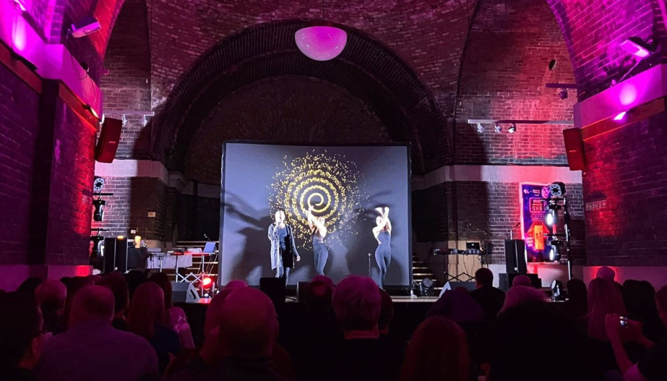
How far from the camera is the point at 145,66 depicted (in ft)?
44.3

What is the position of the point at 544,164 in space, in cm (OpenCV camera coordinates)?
(580, -73, 1453)

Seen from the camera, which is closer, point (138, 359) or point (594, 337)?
point (138, 359)

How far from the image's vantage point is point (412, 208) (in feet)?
53.2

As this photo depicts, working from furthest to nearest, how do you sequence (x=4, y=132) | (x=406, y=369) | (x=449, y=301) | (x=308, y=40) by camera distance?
(x=308, y=40) → (x=4, y=132) → (x=449, y=301) → (x=406, y=369)

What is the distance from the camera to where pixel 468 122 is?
1398cm

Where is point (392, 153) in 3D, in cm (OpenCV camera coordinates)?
(155, -97, 1393)

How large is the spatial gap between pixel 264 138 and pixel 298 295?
10.5m

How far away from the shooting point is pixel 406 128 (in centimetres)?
1608

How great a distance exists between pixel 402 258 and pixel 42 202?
878cm

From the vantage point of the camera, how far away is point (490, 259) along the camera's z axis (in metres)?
13.8

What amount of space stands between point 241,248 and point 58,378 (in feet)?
35.9

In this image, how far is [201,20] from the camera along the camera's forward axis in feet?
44.7

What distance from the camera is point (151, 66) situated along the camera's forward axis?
13492 millimetres

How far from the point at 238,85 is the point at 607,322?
1515cm

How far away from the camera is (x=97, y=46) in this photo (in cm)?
852

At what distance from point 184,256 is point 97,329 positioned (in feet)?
36.0

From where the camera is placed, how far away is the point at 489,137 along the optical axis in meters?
14.4

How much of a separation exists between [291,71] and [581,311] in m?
13.8

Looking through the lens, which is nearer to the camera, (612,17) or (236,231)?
(612,17)

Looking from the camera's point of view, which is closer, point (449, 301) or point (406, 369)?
point (406, 369)

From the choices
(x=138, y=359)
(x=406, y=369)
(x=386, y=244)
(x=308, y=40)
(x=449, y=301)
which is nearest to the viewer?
(x=406, y=369)

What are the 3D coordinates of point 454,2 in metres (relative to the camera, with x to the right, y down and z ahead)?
(3.04, -4.73, 13.30)
